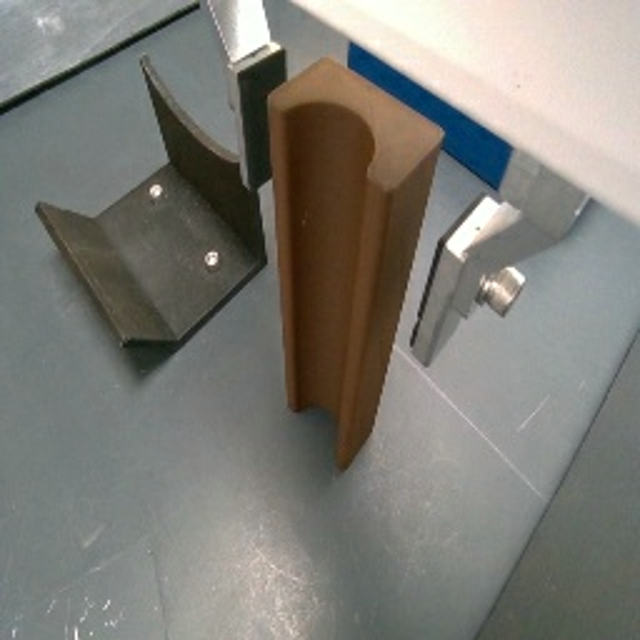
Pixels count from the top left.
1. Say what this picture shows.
A brown grooved piece stands on a grey surface between two gripper fingers, with a dark bent bracket to its left and something blue behind it.
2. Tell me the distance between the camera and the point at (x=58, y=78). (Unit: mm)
394 mm
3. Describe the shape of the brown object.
It is a long, upright piece with a rounded groove running down its length.
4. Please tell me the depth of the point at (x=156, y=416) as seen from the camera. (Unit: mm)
240 mm
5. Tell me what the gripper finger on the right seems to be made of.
It seems to be made mostly of silvery metal, with a dark pad on its inner face.
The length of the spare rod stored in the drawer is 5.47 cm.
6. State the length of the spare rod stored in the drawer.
The spare rod is 5.47 cm long.
